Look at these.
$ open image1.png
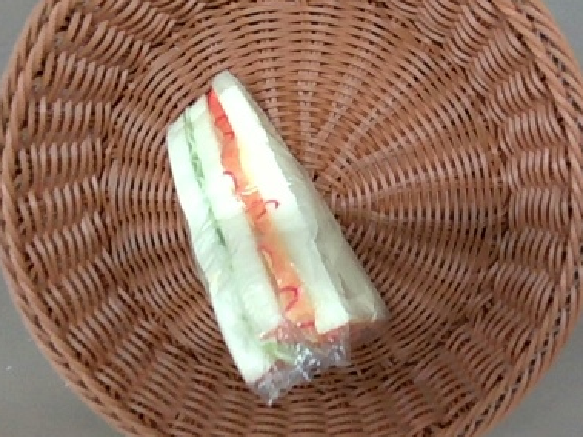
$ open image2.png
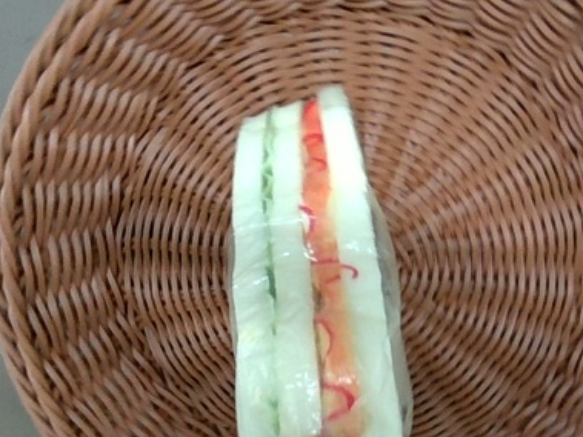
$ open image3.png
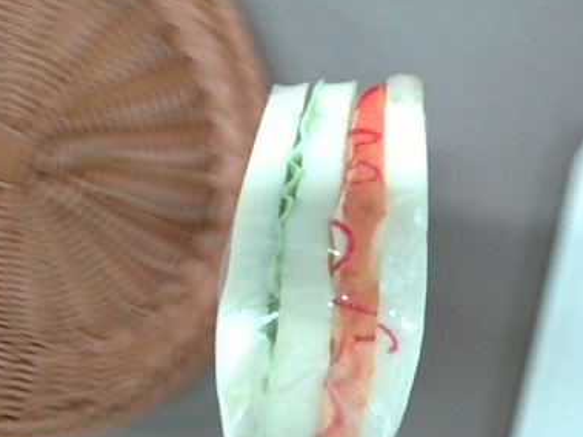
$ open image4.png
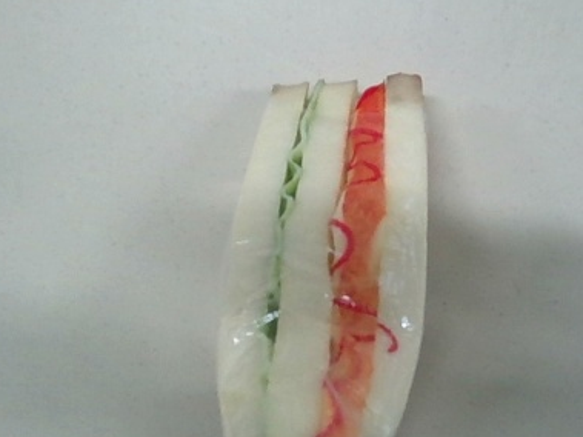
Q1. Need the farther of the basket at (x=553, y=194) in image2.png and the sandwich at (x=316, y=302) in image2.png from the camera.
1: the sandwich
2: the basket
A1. 2

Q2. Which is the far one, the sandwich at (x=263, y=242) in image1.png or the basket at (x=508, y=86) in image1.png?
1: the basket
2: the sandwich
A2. 1

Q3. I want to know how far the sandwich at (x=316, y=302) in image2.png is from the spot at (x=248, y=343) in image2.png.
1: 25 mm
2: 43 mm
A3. 1

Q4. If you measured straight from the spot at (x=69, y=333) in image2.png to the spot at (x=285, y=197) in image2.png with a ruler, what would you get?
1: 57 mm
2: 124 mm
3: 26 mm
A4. 2

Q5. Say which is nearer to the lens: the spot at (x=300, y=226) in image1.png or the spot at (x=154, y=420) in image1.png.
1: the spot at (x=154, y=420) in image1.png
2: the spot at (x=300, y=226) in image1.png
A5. 2

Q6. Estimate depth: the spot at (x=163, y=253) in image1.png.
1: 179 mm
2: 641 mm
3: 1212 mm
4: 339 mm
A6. 4

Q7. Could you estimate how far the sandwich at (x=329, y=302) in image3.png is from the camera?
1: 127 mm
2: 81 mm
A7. 1

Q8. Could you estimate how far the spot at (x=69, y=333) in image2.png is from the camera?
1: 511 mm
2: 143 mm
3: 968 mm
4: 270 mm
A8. 4

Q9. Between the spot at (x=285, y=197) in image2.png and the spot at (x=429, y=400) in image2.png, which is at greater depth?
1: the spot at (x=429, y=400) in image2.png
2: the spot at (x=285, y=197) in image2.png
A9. 1

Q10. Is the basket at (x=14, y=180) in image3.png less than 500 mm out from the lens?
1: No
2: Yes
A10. 2

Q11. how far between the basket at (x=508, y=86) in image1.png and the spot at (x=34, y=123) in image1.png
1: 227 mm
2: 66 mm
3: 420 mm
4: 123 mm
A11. 1

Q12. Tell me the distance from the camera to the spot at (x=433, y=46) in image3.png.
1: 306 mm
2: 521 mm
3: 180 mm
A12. 1

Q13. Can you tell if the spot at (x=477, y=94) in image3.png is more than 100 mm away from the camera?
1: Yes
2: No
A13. 1

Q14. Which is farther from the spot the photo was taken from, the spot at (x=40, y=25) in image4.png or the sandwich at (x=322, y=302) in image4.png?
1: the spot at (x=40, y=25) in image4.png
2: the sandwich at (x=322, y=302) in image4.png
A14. 1

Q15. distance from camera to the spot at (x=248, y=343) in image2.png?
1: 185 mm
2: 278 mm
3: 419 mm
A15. 1

